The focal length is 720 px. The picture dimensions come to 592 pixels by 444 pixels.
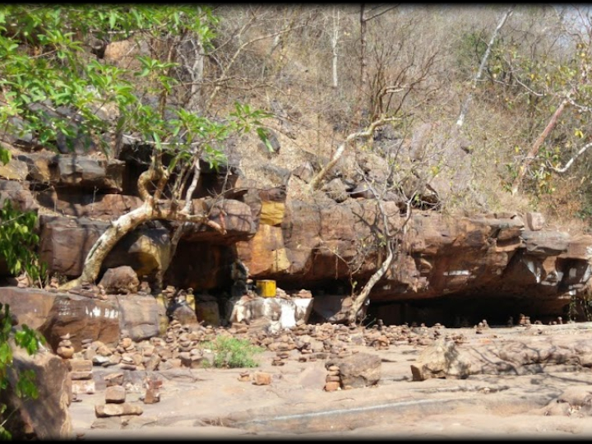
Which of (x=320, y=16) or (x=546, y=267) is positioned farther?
(x=320, y=16)

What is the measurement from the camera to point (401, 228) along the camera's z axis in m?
15.2

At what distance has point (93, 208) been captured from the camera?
1261 cm

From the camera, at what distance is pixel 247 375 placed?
8.29 m

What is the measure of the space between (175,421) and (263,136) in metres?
2.53

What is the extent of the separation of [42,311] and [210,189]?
5.30 meters

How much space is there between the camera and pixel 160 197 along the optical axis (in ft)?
46.3

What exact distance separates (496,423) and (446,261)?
10.8 meters

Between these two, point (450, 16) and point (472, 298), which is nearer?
point (472, 298)

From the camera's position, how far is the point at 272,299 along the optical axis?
1342 cm

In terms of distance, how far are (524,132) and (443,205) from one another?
9536mm

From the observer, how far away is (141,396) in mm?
7294

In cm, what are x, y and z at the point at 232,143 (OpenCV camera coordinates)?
(-138, -170, 1561)

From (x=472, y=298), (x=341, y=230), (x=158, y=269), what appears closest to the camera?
(x=158, y=269)

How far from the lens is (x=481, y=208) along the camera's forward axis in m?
17.4

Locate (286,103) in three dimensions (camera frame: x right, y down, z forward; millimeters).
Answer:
(-280, -3539, 21412)

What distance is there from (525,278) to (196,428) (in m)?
13.1

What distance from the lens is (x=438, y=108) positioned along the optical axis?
21059 millimetres

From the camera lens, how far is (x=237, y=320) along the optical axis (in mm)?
13246

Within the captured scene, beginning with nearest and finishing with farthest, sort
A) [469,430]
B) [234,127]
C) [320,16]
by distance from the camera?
[469,430], [234,127], [320,16]

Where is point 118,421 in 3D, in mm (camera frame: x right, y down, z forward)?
(-1465, 1650, 5993)

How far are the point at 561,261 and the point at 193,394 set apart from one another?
12.3 meters

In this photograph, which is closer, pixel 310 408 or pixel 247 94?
pixel 310 408
